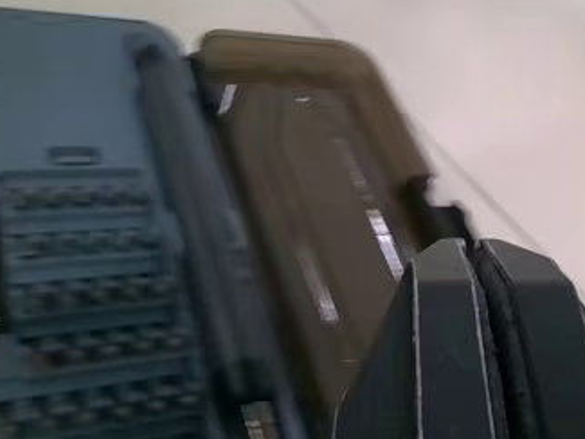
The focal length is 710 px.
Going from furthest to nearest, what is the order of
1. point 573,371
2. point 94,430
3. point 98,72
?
point 98,72 > point 94,430 > point 573,371

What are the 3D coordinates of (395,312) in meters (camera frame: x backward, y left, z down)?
(-0.075, -0.011, 0.010)

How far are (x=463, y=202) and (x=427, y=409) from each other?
0.26 metres

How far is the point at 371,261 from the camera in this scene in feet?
0.82

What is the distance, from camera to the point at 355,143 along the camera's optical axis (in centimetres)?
28.7

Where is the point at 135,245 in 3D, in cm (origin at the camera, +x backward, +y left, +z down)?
(-21.5, 4.5, 0.8)

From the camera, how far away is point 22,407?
0.18 meters

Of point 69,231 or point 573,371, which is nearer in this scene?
point 573,371

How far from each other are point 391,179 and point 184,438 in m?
0.14

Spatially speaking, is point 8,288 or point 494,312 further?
point 8,288

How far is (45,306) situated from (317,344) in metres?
0.08

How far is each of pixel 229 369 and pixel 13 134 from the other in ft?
0.34

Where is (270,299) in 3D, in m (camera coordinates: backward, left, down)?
(-0.218, 0.006, 0.024)

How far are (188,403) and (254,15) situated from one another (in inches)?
9.02

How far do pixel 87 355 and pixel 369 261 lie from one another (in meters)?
0.10

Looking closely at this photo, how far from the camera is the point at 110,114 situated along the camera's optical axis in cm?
24.8

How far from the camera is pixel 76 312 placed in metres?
0.20

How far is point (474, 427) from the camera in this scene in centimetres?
5.9

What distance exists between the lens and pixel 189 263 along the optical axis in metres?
0.21

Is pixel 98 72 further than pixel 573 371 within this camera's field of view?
Yes

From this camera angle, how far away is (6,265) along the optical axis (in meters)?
0.20

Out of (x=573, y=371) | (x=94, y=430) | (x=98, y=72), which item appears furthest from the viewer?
(x=98, y=72)

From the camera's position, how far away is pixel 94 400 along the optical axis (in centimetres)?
18.4
